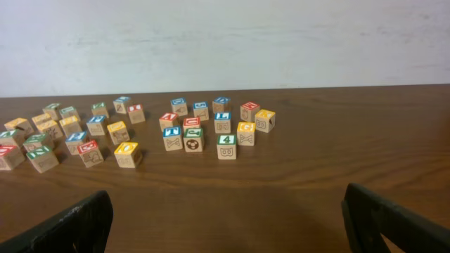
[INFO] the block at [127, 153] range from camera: 36 centimeters
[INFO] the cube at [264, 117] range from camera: 43 centimeters
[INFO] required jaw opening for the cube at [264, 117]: 4 centimeters
